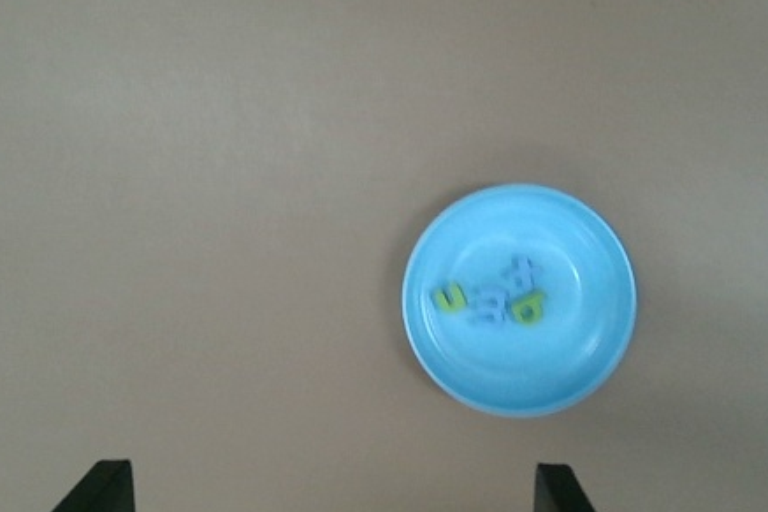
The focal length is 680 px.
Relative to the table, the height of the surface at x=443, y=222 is 0.02 metres.
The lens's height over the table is 0.62 metres.
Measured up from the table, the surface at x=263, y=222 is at 0.00 metres.
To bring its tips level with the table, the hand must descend 0.46 metres.
